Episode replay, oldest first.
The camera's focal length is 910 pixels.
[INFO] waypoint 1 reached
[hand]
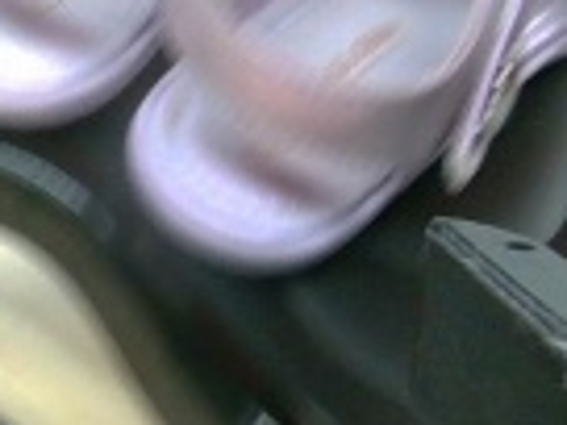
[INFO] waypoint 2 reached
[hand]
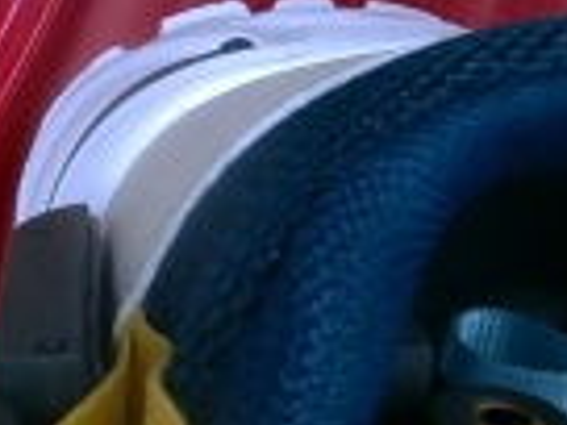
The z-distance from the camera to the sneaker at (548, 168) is 9.1 cm.
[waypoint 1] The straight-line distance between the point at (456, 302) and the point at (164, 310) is 8.4 cm.
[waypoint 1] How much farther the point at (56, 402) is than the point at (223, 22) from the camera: 11.0 cm.
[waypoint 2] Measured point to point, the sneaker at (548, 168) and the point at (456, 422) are 2.8 cm apart.
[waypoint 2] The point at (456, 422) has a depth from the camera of 7.6 cm.
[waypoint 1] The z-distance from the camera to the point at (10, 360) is 28.0 cm.
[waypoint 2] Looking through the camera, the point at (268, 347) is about 7.6 cm away.
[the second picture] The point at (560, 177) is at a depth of 9.4 cm.
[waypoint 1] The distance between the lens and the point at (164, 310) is 17.1 cm.
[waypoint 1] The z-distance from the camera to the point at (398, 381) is 18.0 cm.
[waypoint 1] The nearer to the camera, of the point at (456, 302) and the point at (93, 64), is the point at (456, 302).
